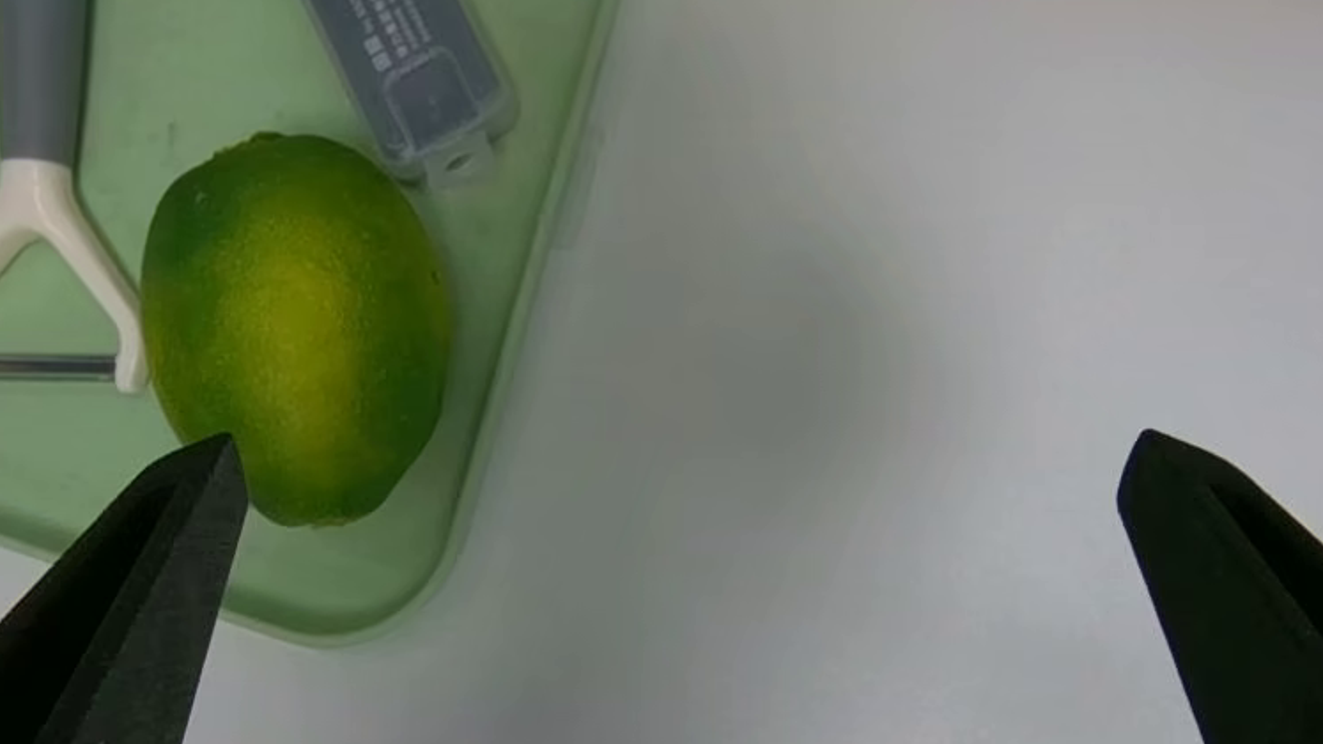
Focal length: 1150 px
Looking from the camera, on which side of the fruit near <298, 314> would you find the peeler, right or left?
left
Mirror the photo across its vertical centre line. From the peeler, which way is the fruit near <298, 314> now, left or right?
left
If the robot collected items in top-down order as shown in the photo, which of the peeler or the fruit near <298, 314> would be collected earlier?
the peeler
